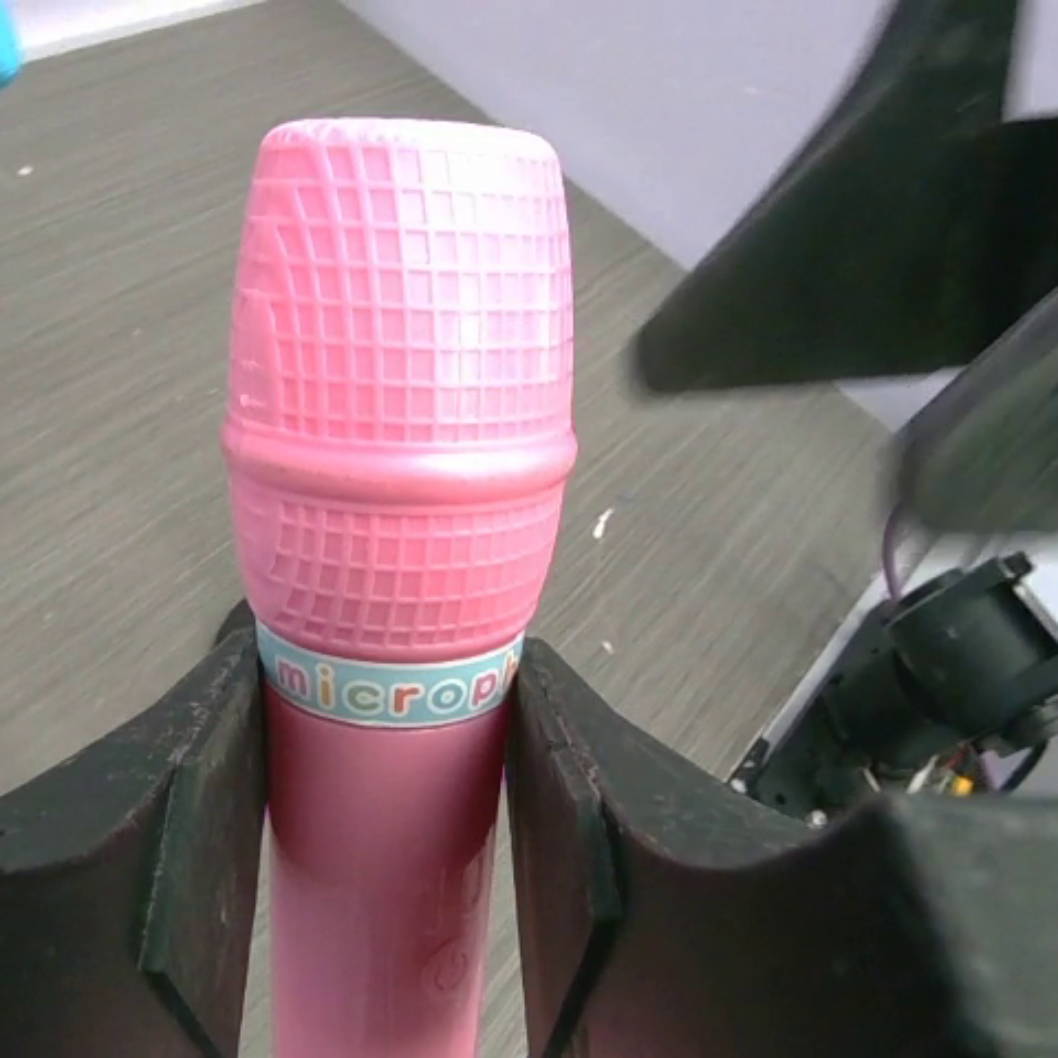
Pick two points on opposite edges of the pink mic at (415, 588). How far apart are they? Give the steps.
Physical size ~ 3.5 cm
Edges: (245, 588), (541, 588)
Apparent size = 541 - 245 = 296 px
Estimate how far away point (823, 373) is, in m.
0.188
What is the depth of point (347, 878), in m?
0.122
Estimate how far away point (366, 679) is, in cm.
11.1
